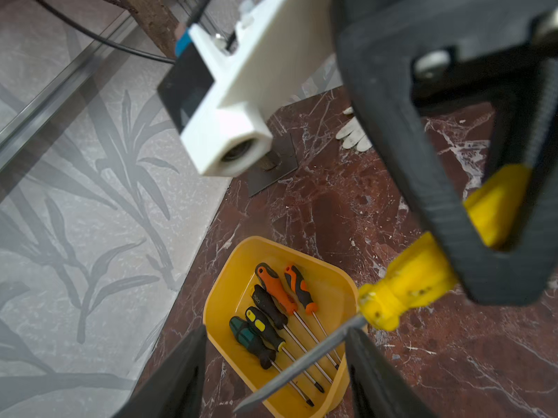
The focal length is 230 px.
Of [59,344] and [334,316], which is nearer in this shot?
[334,316]

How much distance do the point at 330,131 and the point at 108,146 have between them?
48.6 cm

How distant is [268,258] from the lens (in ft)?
1.427

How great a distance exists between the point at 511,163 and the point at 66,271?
2.009ft

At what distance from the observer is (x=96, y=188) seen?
47.7 centimetres

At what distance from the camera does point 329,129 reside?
546 millimetres

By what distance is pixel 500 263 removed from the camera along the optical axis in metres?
0.064

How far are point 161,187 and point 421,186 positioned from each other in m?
0.610

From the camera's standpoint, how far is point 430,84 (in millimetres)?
61

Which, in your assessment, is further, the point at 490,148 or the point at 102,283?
the point at 102,283

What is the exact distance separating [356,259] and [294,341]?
14.4 centimetres

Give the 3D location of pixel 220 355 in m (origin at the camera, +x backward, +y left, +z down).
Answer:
(-0.405, 0.102, 0.237)

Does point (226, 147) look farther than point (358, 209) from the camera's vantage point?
No

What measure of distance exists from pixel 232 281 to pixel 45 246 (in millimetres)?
345

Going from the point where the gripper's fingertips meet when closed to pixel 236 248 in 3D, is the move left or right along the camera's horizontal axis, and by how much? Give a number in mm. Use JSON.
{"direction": "left", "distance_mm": 74}

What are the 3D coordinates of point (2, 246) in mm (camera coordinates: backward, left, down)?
(-377, 456, 58)

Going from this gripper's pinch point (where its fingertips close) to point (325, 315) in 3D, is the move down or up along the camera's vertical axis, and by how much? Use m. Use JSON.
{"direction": "down", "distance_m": 0.091}

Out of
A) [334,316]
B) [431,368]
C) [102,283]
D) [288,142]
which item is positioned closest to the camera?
[431,368]

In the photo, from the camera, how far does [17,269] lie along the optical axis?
389mm

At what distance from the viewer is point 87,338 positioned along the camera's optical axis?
45.8cm

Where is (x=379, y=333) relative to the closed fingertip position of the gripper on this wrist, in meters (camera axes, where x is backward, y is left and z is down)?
(-0.196, -0.124, 0.093)

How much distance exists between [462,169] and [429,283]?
0.337 m

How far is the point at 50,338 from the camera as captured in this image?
16.48 inches

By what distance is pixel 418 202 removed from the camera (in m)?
0.067

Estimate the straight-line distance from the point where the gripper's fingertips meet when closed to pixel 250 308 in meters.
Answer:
0.310

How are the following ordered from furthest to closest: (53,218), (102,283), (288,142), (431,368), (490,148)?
(288,142) > (102,283) > (53,218) > (431,368) > (490,148)

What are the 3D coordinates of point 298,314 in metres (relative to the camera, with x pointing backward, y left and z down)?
(-0.356, -0.029, 0.149)
